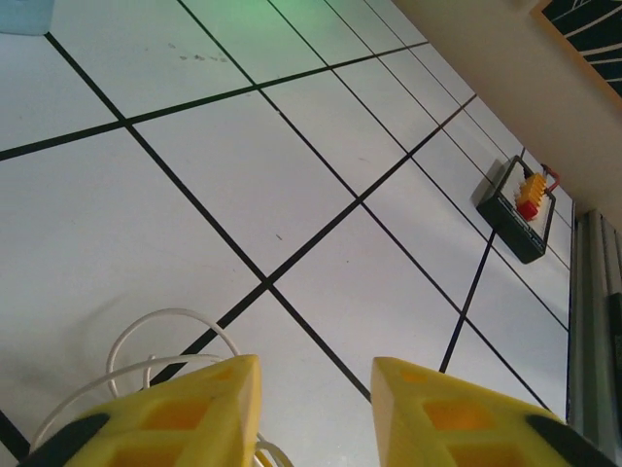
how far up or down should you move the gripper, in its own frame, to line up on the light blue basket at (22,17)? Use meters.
Shift 0.083 meters up.
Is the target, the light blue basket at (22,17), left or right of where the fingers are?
The answer is left.
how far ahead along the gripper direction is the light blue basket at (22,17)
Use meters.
0.117 meters or so.
